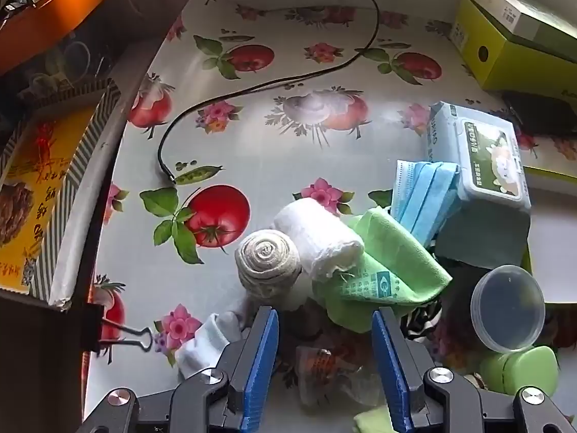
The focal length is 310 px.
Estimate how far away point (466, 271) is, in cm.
28.2
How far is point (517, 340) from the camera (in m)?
0.203
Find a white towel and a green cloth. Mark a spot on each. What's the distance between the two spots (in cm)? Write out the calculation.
White towel: at (328, 247), depth: about 21.2 cm
Green cloth: at (396, 272), depth: about 21.2 cm
Difference in the image plane: about 5.0 cm
Depth difference = 21.2 - 21.2 = 0.0 cm
Distance = sqrt(difference in the image plane^2 + depth difference^2) = sqrt(5.0^2 + 0.0^2) = 5.0 cm
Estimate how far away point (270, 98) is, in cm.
35.9
